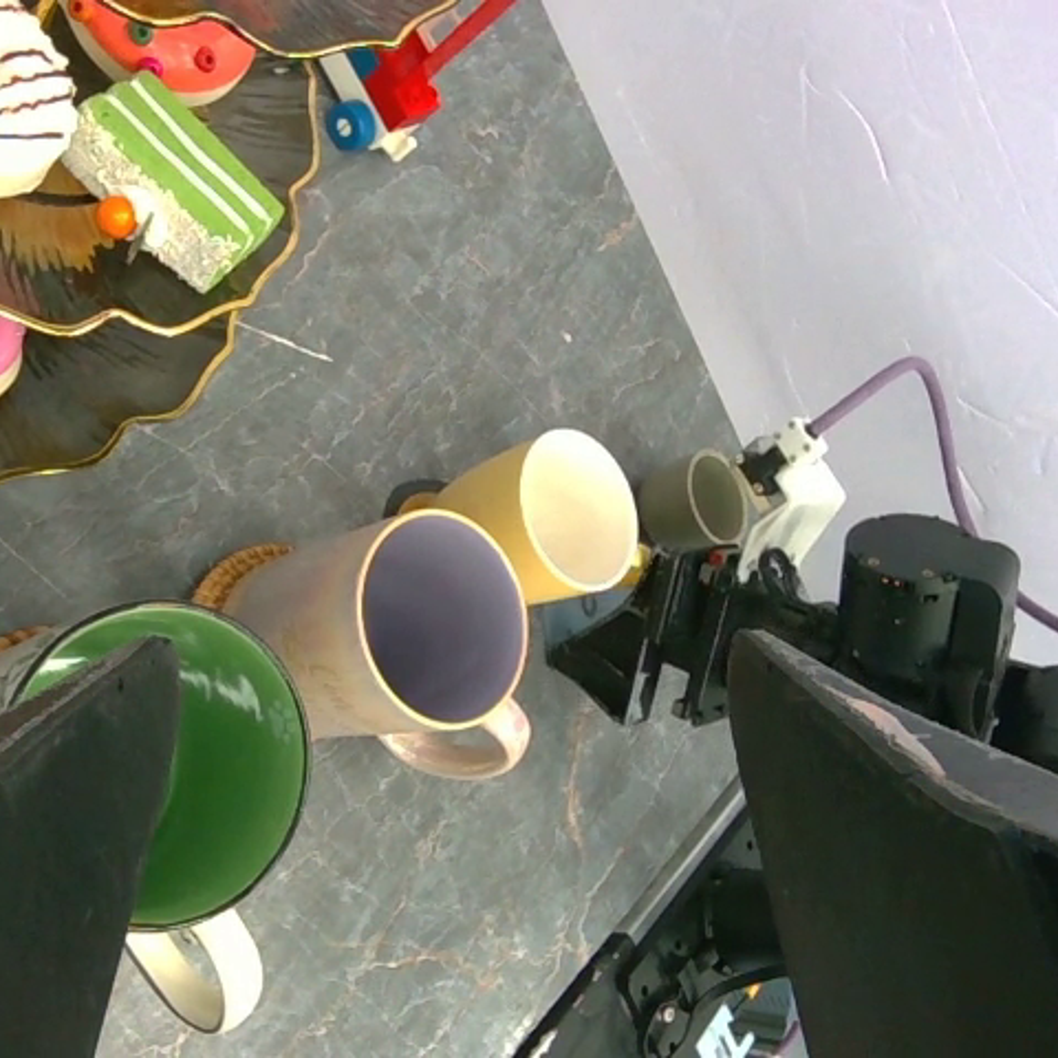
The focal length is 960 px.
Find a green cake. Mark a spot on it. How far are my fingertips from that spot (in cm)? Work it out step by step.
Where the fingertips would meet: pixel (448, 650), depth ~ 14.9 cm
Green cake: pixel (175, 179), depth ~ 30.5 cm
Ahead = object depth - fingertip depth = 30.5 - 14.9 = 15.6 cm
Right of the fingertips ~ -9.0 cm
Down from the fingertips ~ -13.1 cm
Total distance = sqrt(ahead**2 + right**2 + down**2) = sqrt(15.6**2 + (-9.0)**2 + (-13.1)**2) = 22.3 cm
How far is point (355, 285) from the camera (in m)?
0.542
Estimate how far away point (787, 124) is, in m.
0.686
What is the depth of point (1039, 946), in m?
0.070
